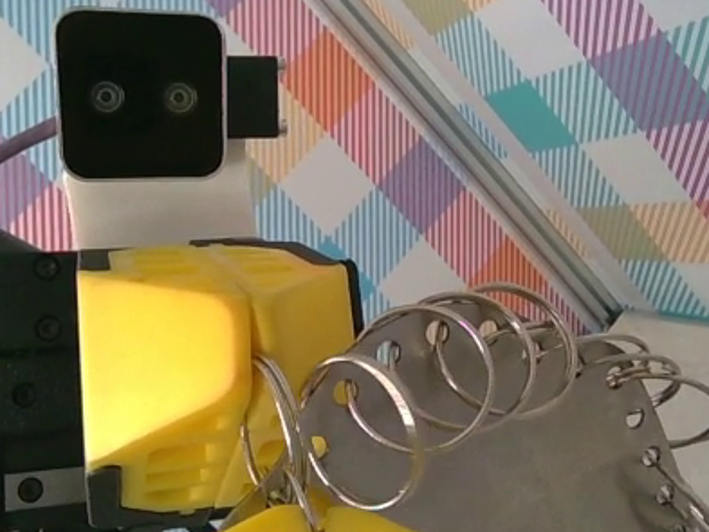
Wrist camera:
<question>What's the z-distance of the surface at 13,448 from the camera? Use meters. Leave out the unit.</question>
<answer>0.165</answer>
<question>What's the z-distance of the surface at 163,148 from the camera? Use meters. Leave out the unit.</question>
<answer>0.180</answer>
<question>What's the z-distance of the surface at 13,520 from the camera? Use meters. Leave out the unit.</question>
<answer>0.164</answer>
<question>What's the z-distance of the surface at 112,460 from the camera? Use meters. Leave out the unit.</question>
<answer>0.115</answer>
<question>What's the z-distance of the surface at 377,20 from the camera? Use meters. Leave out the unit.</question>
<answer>0.827</answer>
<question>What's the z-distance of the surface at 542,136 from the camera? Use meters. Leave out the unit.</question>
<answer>0.786</answer>
